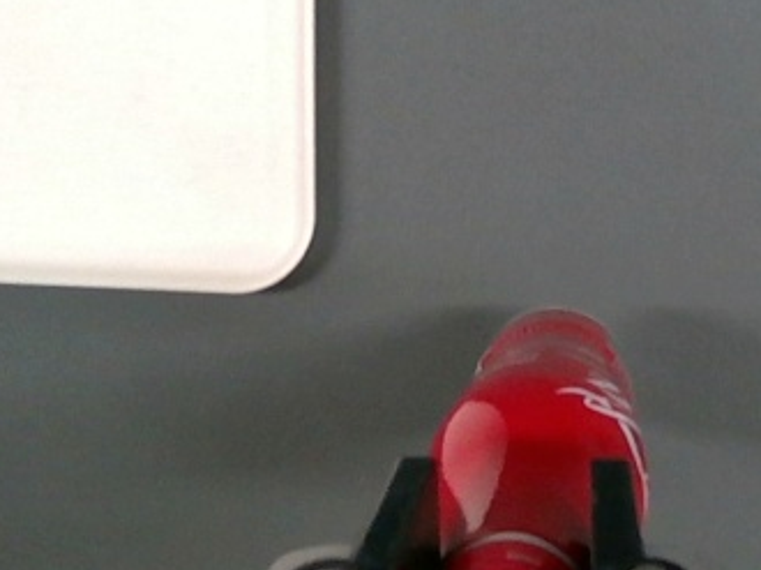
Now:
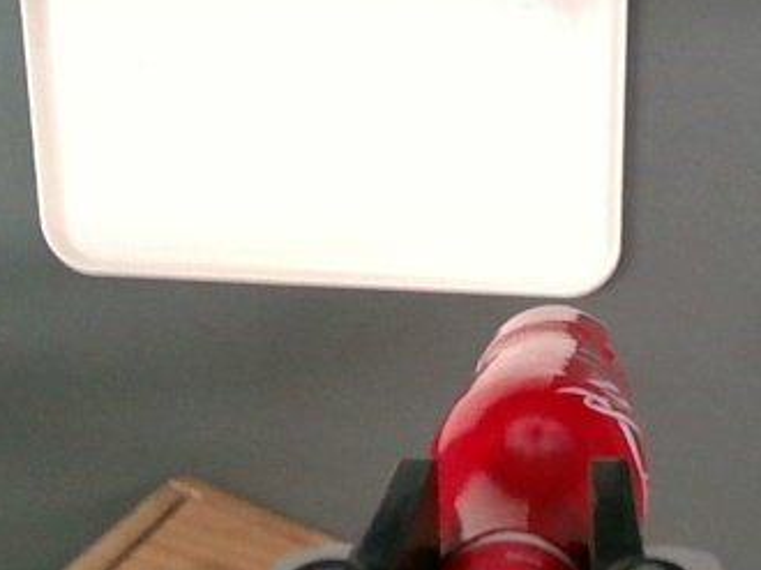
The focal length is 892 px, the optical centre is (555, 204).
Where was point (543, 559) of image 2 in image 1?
moved
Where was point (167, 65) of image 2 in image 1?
out of view
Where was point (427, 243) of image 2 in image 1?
[39, 214]
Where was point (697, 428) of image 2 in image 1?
hidden
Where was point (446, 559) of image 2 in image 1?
on the gripper
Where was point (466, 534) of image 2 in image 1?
moved
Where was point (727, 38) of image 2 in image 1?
out of view
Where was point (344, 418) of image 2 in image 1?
out of view
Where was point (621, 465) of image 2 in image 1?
on the gripper
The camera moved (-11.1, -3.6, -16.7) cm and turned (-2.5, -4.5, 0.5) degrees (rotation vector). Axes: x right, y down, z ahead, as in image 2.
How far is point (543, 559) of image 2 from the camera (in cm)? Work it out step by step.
Match in image 1: it moved, so can't triangulate
Estimated depth ≈ 13.9 cm
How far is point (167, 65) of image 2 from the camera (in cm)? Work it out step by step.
Match in image 1: out of view, so can't triangulate
Estimated depth ≈ 56.1 cm
